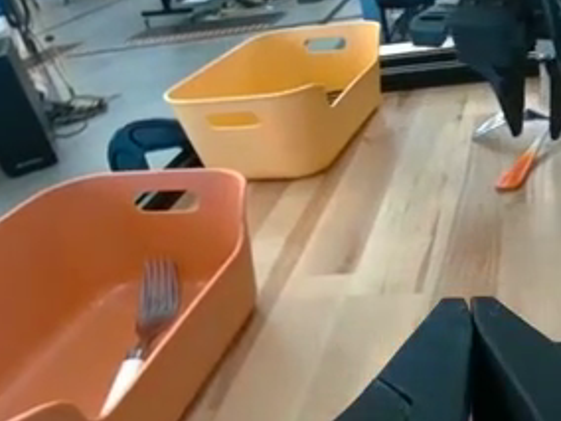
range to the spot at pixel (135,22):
226 in.
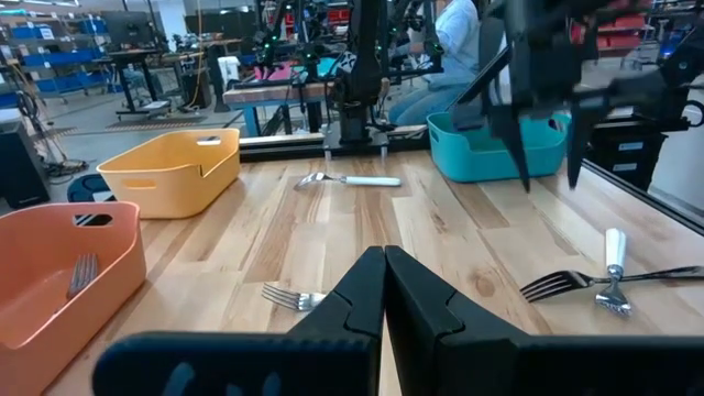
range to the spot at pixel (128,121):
193 in.
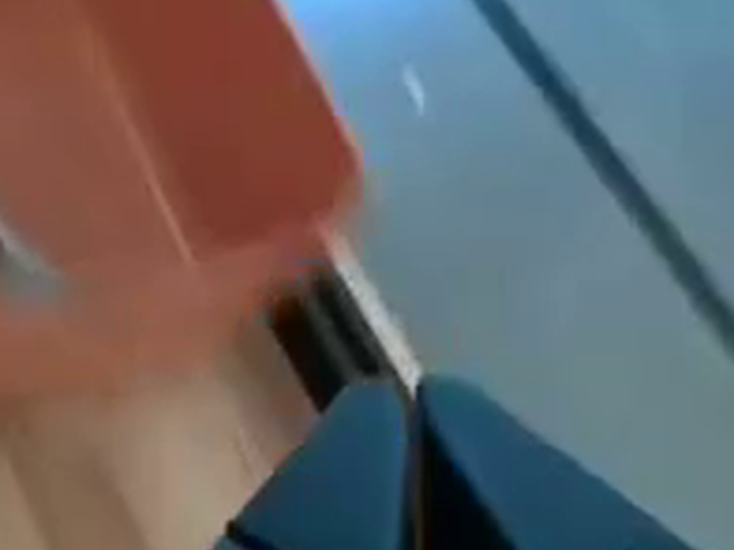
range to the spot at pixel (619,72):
87 in.
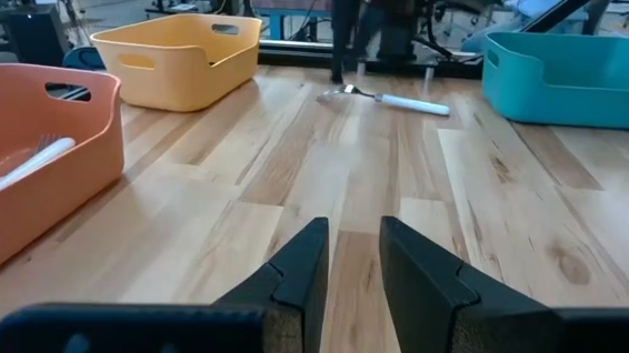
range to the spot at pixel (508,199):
11 in.
